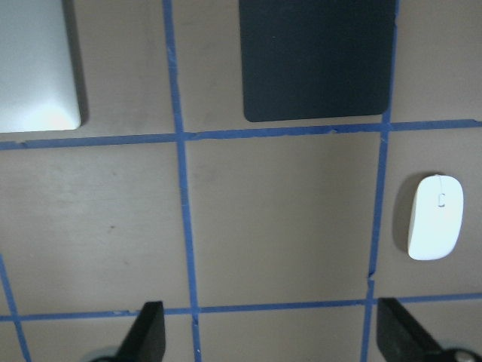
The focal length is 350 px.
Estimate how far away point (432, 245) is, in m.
0.402
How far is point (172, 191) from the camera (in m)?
0.380
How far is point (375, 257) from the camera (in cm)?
41.2
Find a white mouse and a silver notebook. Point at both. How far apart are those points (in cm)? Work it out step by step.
White mouse: pixel (437, 209), depth ≈ 38.8 cm
Silver notebook: pixel (39, 101), depth ≈ 34.7 cm
Offset in the image plane ≈ 43.3 cm
Depth offset = 38.8 − 34.7 = 4.1 cm
Distance = √(offset in the image plane² + depth offset²) = √(43.3² + 4.1²) = 43.5 cm
